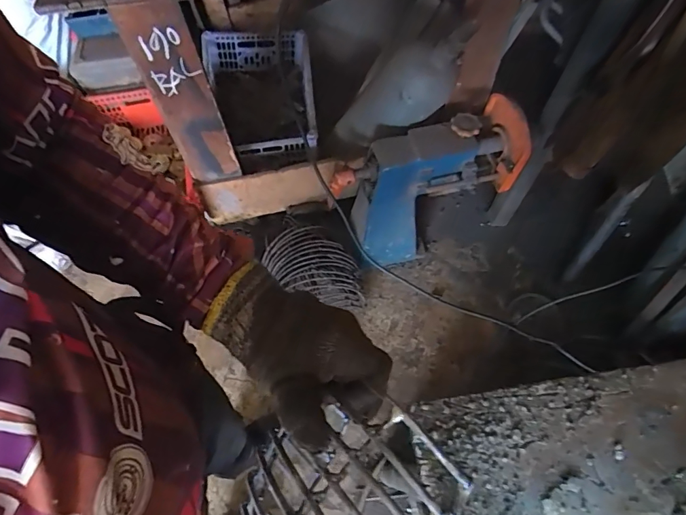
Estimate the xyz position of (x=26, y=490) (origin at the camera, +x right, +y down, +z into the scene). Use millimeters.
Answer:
(-123, 90, 170)

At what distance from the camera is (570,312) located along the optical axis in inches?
48.85

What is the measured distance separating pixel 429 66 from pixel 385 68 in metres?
0.153

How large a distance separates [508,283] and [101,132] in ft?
3.868

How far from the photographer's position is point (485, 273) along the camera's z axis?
51.37 inches

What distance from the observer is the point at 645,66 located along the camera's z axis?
2.177 ft

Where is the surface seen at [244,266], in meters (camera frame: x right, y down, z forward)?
(-0.076, 0.007, 0.340)

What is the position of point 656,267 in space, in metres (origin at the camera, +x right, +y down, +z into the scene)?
(0.764, 0.024, 1.071)

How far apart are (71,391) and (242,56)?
4.650 ft

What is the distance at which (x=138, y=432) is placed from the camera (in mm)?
235

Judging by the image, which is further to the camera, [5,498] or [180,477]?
[180,477]

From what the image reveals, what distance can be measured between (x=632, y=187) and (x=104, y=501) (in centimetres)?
108.9

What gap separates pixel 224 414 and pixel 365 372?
0.344m

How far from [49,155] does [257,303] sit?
0.553 ft

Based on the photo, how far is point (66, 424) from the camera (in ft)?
0.653

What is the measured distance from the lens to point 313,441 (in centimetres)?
29.5

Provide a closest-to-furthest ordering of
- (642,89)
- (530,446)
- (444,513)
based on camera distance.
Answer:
(444,513), (530,446), (642,89)

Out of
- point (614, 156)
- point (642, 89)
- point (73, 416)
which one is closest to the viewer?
point (73, 416)

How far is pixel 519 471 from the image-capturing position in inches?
11.02

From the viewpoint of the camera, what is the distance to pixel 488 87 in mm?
1054

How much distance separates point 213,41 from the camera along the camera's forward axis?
136.0cm

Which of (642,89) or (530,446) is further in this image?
(642,89)
